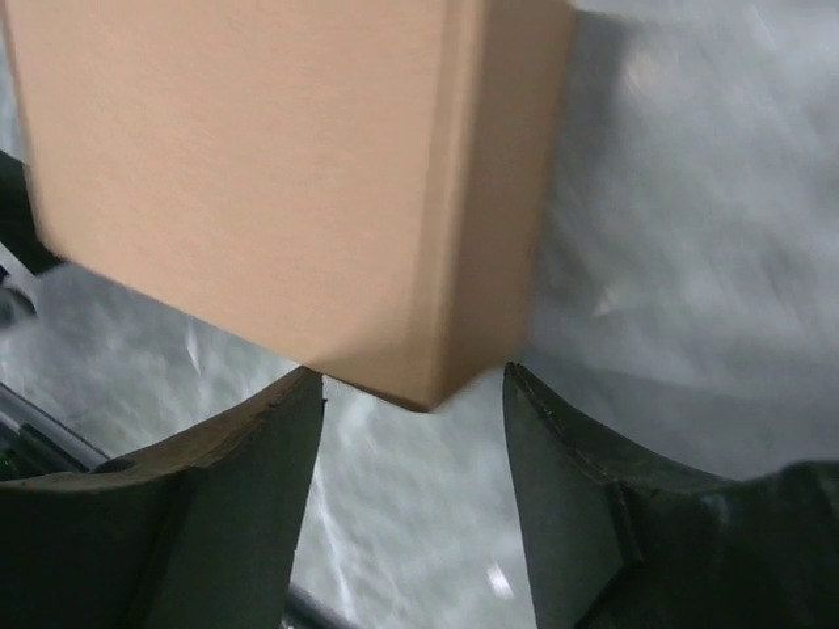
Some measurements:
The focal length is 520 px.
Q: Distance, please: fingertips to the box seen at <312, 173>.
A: Approximately 6 cm.
